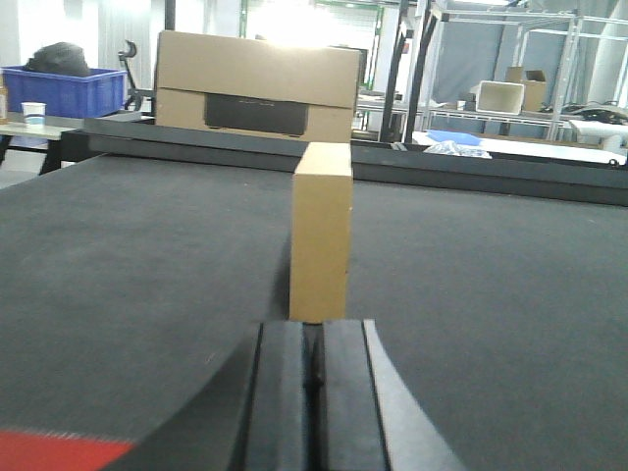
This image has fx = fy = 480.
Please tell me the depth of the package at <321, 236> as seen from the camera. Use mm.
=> 417 mm
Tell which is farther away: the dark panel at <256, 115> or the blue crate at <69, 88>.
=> The blue crate
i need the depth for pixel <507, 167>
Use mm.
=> 1096 mm
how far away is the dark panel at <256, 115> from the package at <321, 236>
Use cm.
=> 75.4 cm
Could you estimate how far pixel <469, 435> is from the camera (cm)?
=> 34.4 cm
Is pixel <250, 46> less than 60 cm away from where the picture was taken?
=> Nope
